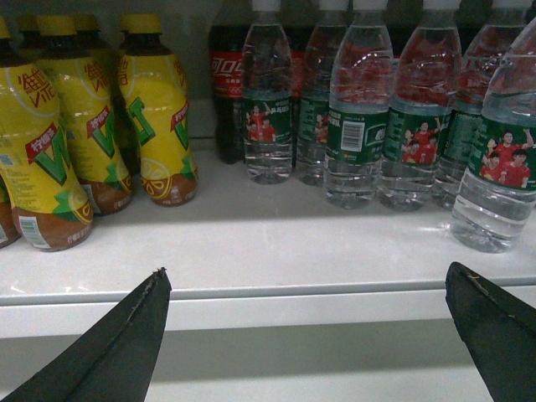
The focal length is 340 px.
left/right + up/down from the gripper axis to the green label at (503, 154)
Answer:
18.2 cm right and 3.4 cm down
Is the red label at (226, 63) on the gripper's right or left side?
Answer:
Left
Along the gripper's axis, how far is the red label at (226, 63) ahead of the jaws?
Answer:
39.9 cm
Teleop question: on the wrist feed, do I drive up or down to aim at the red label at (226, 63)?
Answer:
Up
